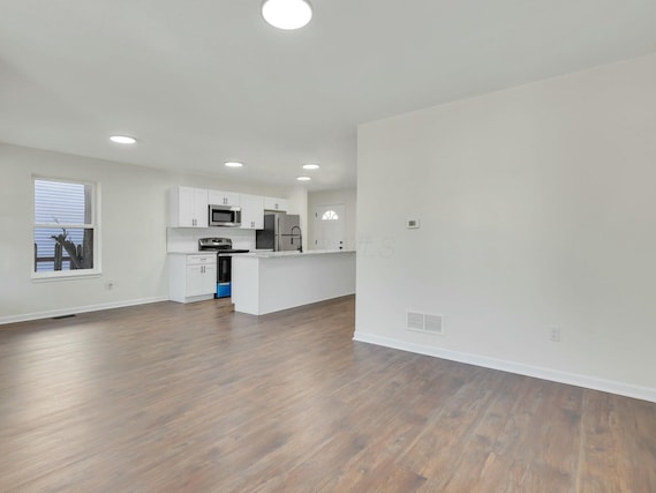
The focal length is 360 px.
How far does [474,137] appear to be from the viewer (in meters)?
3.23

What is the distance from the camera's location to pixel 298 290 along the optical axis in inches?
233

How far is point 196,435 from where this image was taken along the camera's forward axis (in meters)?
2.05

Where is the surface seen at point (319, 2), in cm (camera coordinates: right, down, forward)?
(-4, -130, 192)

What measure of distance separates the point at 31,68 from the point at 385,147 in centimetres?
304

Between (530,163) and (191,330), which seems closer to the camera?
(530,163)

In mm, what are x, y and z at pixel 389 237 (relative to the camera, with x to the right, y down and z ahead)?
(635, -96, 3746)

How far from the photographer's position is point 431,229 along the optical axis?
11.4ft

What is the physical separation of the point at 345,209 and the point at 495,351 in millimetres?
6232

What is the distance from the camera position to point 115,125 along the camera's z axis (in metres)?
3.93

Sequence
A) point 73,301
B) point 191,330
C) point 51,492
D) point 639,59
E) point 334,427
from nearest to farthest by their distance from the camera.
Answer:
point 51,492 → point 334,427 → point 639,59 → point 191,330 → point 73,301

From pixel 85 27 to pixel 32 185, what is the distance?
3866 mm

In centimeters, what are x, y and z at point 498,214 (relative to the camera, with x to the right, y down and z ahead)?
(147, -28, 312)

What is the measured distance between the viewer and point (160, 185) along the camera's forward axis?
6.42 meters

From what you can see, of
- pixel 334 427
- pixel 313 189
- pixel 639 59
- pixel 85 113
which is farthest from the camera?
pixel 313 189

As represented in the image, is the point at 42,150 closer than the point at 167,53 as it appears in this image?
No

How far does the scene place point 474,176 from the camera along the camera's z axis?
3.23m

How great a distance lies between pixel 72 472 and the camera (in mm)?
1709

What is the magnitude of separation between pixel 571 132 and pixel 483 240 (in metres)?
1.04

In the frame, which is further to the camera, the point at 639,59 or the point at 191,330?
the point at 191,330

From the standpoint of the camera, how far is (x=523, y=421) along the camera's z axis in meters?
2.26

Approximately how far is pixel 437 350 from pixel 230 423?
2.08 metres

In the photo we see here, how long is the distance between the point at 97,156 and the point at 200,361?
156 inches
